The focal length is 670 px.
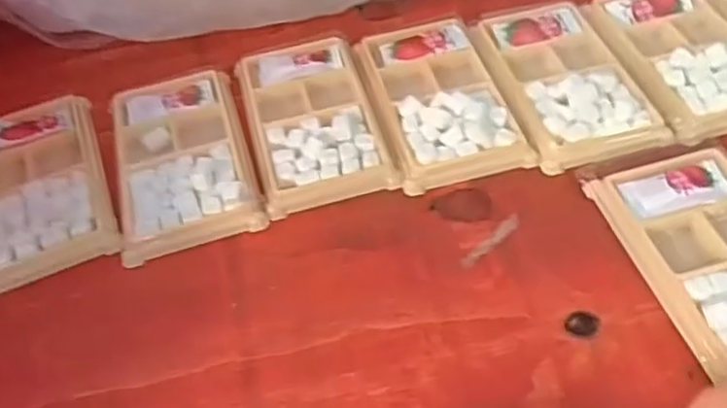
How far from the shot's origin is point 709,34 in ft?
1.45

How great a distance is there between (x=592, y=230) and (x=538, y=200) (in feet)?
0.11

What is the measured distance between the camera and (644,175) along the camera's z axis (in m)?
0.36

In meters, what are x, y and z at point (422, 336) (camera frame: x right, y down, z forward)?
(0.029, 0.065, 0.328)

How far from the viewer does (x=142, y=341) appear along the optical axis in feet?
1.12

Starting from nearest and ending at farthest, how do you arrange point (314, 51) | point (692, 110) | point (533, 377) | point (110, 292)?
point (533, 377), point (110, 292), point (692, 110), point (314, 51)

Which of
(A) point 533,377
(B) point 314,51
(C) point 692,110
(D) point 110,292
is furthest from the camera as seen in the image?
(B) point 314,51

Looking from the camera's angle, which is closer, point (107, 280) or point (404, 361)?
point (404, 361)

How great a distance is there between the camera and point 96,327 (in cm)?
34.5

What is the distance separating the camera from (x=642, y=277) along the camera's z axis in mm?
336

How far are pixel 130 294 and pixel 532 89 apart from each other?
26.1 centimetres

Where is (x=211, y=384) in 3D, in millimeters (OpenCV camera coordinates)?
(-73, 86, 321)

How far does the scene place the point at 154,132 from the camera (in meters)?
0.41

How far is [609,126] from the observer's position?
38.9 cm

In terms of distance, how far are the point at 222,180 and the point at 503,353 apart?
0.18 m

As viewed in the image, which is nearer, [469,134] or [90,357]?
[90,357]

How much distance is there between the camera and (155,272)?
0.36 meters

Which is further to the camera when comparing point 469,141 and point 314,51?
point 314,51

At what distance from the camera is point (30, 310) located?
0.35 meters

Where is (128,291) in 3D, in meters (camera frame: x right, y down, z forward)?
(-0.124, 0.047, 0.354)

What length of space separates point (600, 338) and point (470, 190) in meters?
0.11

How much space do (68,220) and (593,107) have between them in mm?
307

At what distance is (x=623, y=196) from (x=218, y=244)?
0.22 metres
